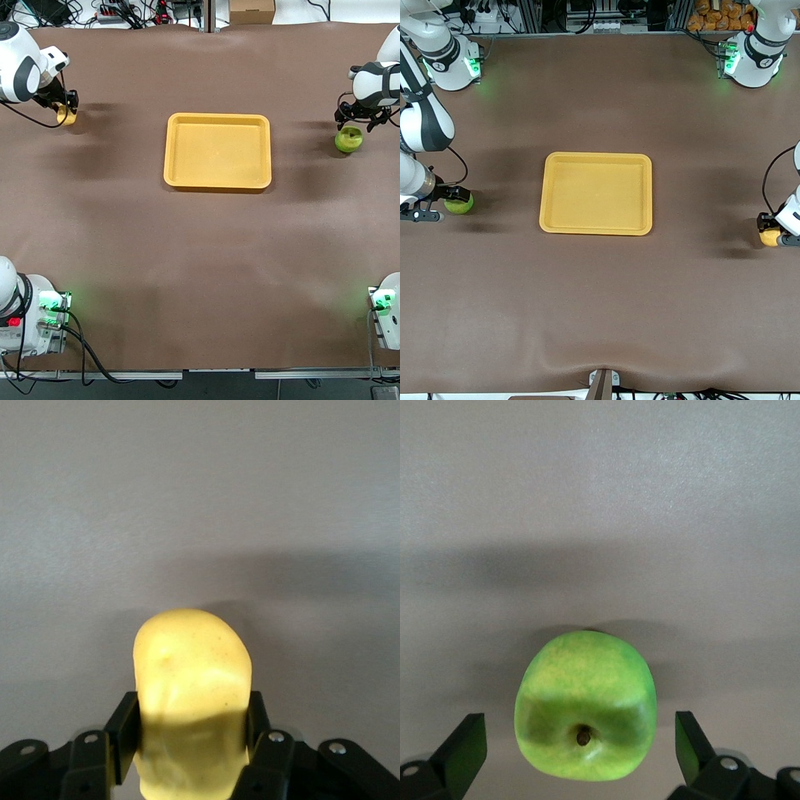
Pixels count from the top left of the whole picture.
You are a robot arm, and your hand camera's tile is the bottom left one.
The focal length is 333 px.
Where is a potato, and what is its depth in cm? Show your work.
Position in the image: (191, 689)
Endpoints: (139, 704), (248, 704)
Apparent size = 248 - 139 = 109 px
True size: about 4.4 cm
Depth = focal length * true size / apparent size = 333 * 4.4 / 109 = 13.4 cm
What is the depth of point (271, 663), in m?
0.20
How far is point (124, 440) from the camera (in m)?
0.19
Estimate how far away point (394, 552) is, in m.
0.20
